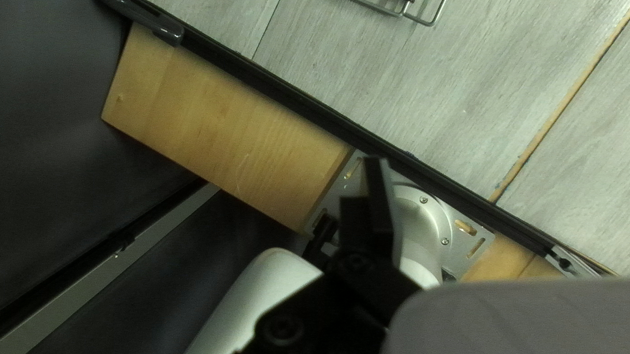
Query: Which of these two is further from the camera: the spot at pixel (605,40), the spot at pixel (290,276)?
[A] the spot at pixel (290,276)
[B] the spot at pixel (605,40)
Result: [B] the spot at pixel (605,40)
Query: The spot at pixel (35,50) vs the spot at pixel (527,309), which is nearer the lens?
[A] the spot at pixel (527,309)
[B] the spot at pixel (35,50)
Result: [A] the spot at pixel (527,309)
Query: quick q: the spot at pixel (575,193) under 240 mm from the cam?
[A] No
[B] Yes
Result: [A] No
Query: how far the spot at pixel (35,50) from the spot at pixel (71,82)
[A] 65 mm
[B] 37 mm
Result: [A] 65 mm
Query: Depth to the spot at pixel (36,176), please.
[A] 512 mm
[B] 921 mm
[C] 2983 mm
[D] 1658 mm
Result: [A] 512 mm
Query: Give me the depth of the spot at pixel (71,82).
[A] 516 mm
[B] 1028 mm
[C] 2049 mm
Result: [A] 516 mm
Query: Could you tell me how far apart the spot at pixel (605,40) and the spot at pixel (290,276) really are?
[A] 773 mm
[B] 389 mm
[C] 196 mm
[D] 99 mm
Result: [B] 389 mm
